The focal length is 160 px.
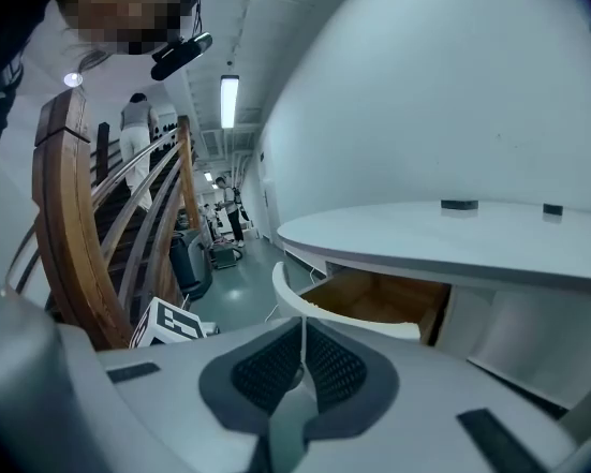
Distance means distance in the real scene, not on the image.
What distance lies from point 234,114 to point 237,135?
1.085 metres

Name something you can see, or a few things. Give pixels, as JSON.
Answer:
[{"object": "open drawer", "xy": [381, 300]}]

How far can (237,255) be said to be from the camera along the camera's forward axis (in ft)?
9.148

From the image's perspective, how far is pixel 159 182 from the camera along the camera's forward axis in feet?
4.130

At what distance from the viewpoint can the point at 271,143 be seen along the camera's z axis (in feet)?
7.233

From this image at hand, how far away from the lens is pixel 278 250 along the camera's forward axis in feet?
9.777

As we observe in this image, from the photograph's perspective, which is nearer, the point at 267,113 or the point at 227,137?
the point at 267,113

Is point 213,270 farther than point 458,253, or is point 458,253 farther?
point 213,270

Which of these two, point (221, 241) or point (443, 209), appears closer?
point (443, 209)

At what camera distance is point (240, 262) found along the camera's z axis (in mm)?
2619

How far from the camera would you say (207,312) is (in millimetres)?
1303

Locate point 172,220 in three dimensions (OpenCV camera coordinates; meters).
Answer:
(-1.271, -0.165, 1.466)

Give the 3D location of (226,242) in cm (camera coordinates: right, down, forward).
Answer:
(-105.0, 9.7, 239.9)

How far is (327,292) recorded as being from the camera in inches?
13.52

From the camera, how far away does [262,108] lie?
233.7 centimetres

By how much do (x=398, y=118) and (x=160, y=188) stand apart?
1.714 m

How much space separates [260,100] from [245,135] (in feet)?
3.321

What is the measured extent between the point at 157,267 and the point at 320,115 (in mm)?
1660
